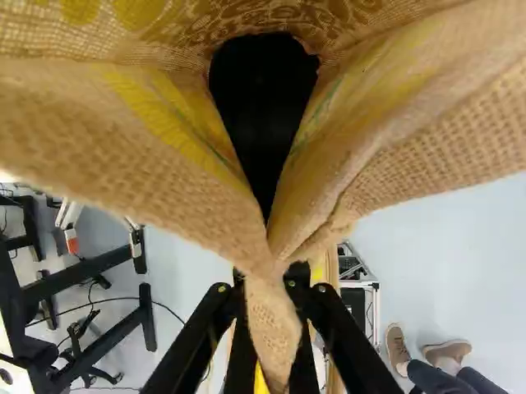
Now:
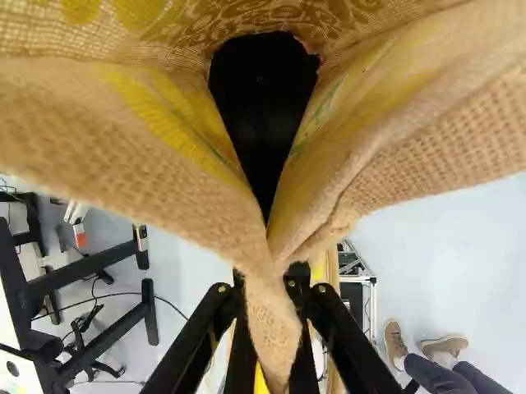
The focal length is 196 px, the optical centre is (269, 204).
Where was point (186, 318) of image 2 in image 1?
[185, 321]
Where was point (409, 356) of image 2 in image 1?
[412, 362]
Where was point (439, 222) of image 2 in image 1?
[441, 225]
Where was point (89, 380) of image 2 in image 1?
[86, 386]
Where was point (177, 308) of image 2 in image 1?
[176, 313]
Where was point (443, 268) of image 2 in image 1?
[445, 271]
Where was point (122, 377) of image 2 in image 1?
[120, 384]
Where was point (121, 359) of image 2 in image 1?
[118, 365]
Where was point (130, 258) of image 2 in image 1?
[127, 262]
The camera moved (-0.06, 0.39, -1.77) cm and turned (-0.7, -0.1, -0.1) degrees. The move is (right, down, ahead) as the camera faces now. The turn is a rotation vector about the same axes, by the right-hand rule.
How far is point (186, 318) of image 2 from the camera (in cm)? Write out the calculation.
In image 1: (185, 321)
Lens distortion: small
With the camera's turn undone = (185, 321) rotated by (0.7, 0.1, 0.1) degrees = (186, 318)
Shift in x = 186 - 186 = 0 px, too small to triangulate
Depth ≈ 158.4 cm
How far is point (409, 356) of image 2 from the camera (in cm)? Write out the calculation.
In image 1: (412, 362)
Lens distortion: too large to triangulate
Depth ≈ 109.9 cm
